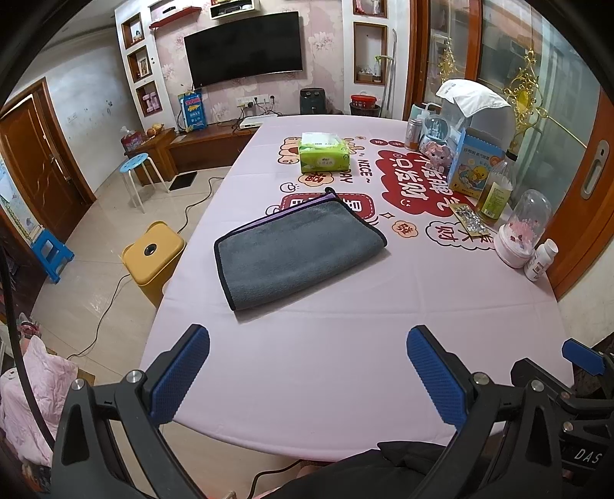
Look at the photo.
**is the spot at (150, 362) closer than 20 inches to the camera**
yes

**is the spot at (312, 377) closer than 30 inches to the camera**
yes

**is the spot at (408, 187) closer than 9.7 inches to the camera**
no

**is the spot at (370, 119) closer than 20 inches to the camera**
no

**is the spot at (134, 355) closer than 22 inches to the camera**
no

